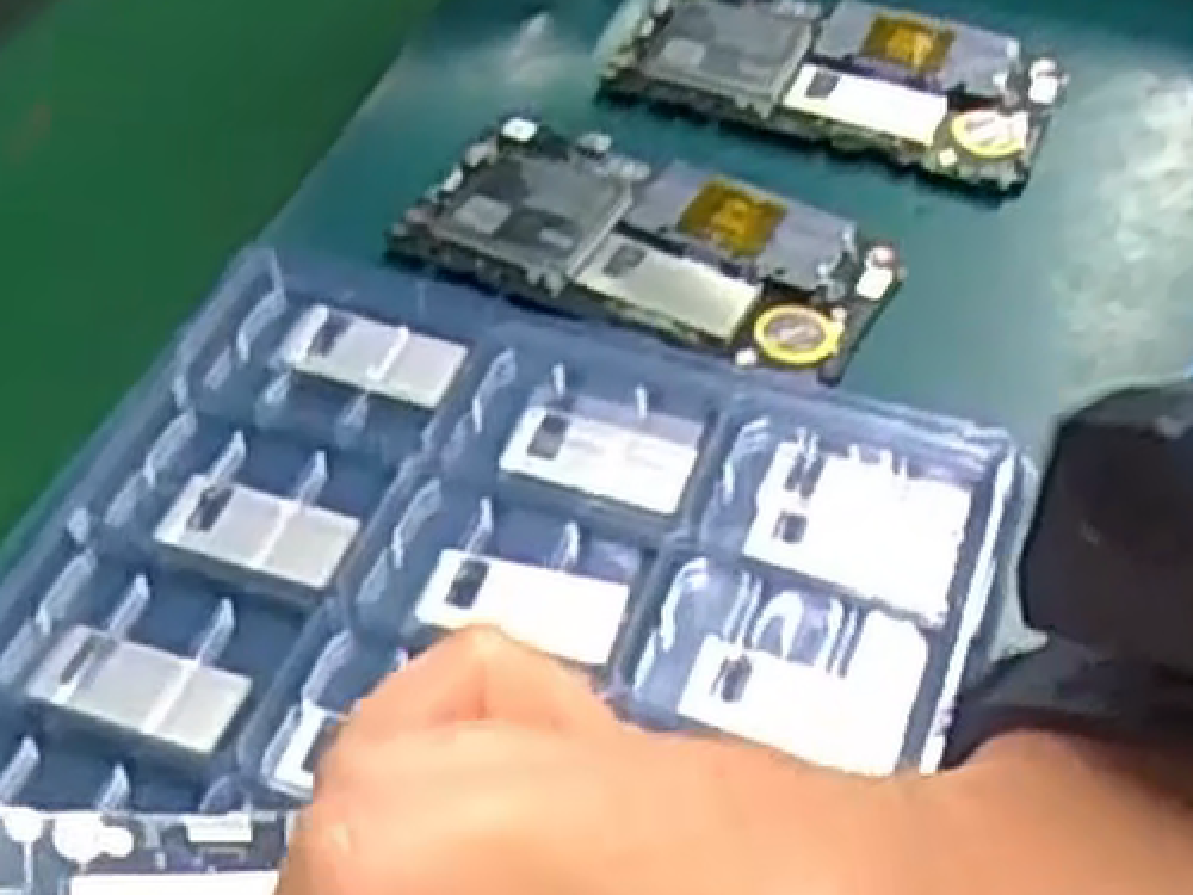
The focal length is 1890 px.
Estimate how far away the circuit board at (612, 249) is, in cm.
50.4
